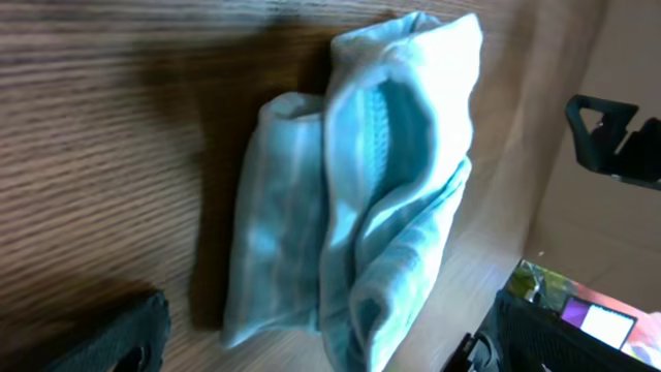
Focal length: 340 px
In the wrist camera frame, the gripper points at the striped fabric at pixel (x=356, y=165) by going up.
The left/right gap between the gripper fingers and the striped fabric measures 0.8 centimeters right.
Looking down the gripper's axis, the fingertips are behind the striped fabric by 1.8 centimeters.
